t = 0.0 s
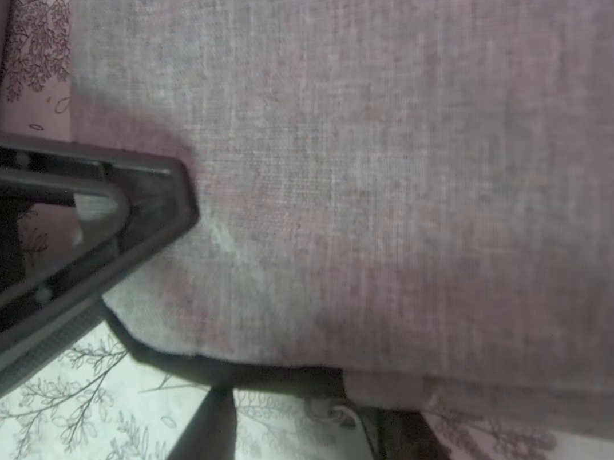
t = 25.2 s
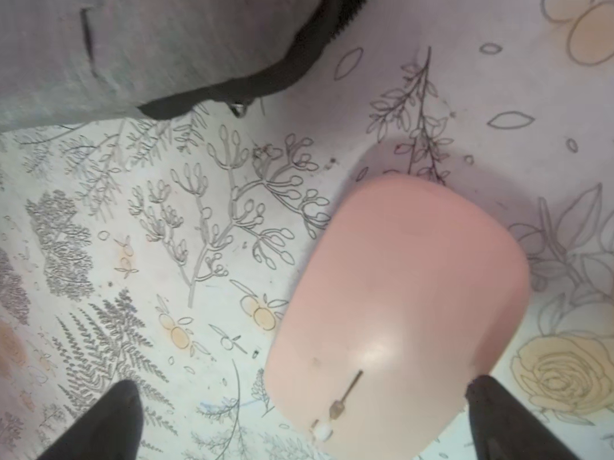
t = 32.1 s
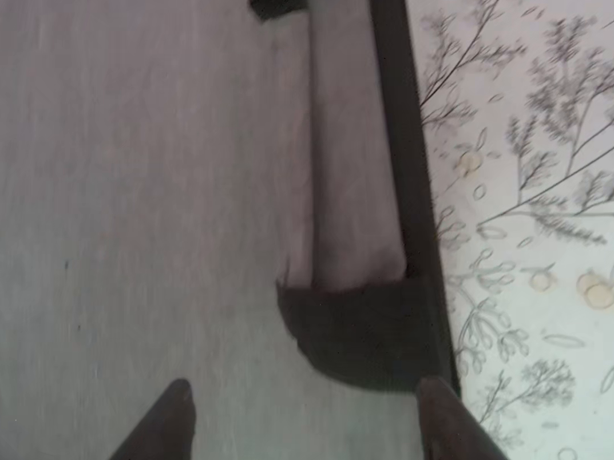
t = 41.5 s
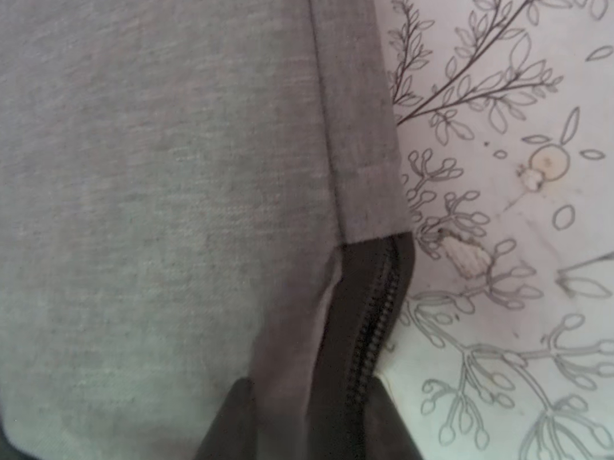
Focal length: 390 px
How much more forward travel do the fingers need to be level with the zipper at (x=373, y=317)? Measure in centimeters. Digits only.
1.0
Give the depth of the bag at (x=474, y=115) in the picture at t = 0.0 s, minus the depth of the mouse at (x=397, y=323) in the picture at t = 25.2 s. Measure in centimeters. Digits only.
-3.5
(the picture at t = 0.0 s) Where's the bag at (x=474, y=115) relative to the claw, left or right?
right
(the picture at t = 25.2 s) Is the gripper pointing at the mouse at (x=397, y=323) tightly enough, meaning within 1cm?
no
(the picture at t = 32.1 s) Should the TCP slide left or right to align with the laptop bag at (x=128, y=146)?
left
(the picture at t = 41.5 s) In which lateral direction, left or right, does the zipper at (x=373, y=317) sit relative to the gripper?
right
